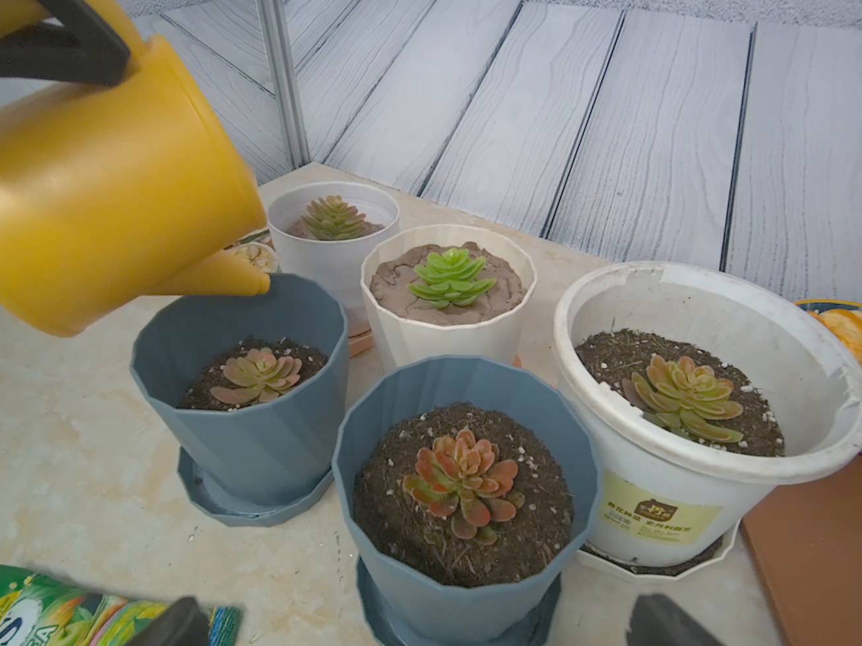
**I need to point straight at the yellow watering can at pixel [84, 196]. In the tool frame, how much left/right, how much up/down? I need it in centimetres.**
14.5 centimetres to the left, then 6.0 centimetres up

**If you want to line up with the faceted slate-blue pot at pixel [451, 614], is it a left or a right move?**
Right

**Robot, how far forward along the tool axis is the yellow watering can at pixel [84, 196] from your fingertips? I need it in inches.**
5.1 inches

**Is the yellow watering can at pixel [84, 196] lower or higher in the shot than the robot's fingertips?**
Higher

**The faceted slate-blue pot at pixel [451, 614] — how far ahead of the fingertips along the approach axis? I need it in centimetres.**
6.6 centimetres

